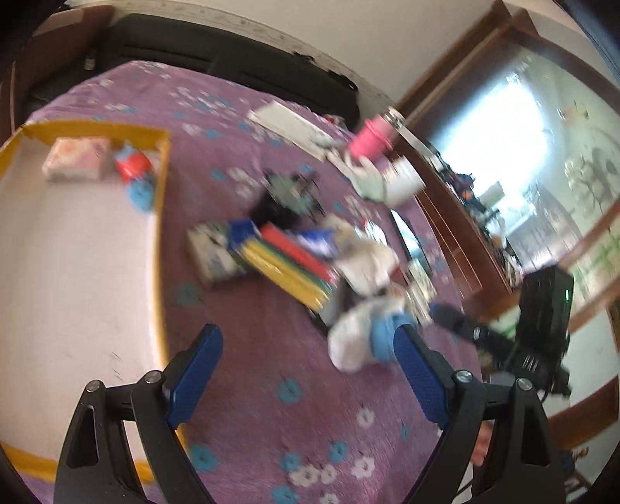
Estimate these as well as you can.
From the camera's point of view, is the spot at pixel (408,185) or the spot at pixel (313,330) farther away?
the spot at pixel (408,185)
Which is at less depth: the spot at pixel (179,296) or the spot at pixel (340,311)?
the spot at pixel (179,296)
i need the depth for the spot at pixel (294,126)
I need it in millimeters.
roughly 504 millimeters
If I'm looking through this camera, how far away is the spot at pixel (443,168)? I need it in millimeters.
roughly 1087 millimeters
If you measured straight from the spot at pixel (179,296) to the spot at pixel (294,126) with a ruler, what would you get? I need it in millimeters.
roughly 488 millimeters
